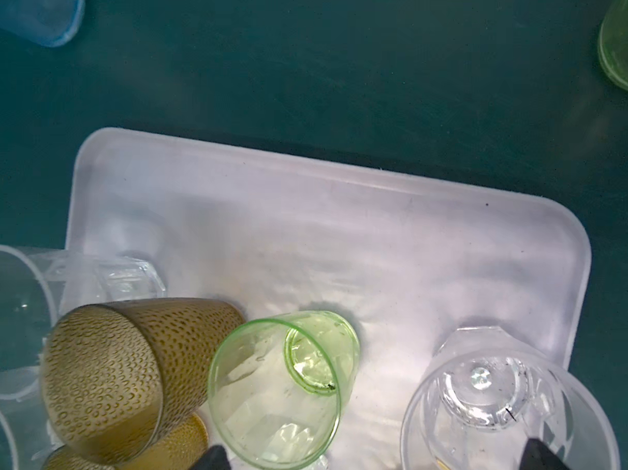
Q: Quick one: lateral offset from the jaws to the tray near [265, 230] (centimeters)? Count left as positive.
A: 7.1
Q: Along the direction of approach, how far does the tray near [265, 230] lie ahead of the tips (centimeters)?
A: 18.0
